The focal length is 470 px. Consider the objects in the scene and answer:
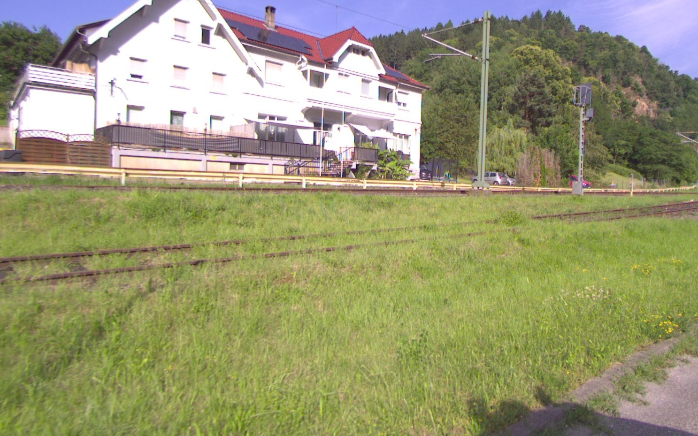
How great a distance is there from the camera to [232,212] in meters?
10.9

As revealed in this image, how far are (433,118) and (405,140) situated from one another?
70.0 ft

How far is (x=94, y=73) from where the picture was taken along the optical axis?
25411 mm

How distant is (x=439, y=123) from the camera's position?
59171 millimetres

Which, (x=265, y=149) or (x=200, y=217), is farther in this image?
(x=265, y=149)

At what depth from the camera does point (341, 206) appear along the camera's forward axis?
42.5 ft

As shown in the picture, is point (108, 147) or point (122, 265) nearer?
point (122, 265)

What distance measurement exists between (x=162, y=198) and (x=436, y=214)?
7252 millimetres

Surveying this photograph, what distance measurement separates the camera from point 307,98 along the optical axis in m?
32.3

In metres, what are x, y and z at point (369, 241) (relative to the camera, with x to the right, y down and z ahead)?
(0.38, 0.41, 8.37)

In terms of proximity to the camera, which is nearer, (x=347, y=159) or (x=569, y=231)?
(x=569, y=231)

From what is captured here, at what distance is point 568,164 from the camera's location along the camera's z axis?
164ft

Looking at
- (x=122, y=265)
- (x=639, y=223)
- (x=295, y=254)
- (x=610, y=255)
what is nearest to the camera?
(x=122, y=265)

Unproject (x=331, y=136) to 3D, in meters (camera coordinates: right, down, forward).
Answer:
(-1.32, -6.01, 35.65)

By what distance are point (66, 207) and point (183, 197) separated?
2331 mm

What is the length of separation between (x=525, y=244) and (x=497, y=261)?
62.2 inches

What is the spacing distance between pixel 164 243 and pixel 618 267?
25.3 ft

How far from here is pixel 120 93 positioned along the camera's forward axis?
2602 centimetres

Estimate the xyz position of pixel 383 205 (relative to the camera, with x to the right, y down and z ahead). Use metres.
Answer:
(1.07, -0.37, 14.12)

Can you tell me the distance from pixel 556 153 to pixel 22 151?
45.2 m

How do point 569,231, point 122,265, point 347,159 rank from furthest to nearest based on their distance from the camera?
point 347,159, point 569,231, point 122,265

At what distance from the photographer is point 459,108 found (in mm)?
62523

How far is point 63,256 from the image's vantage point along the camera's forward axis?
258 inches
